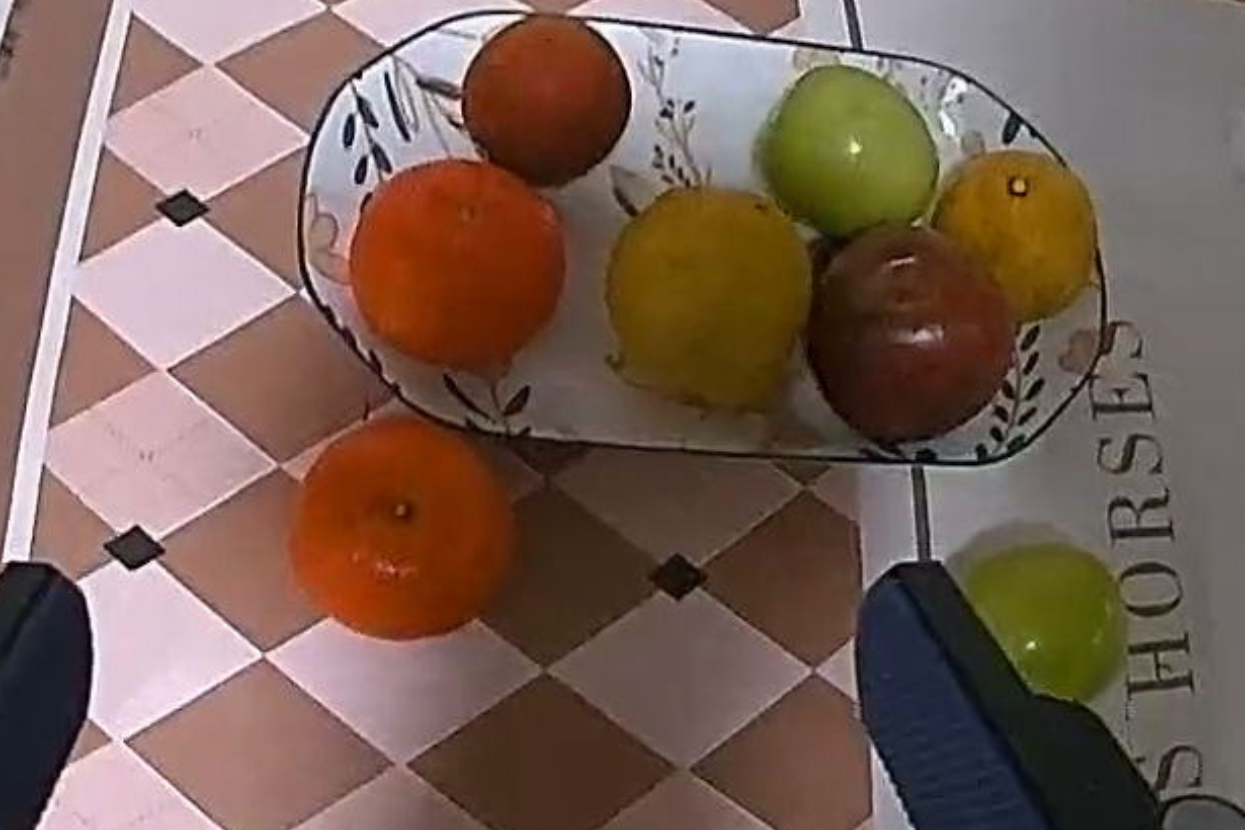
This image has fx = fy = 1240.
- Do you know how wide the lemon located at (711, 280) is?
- 0.06 meters
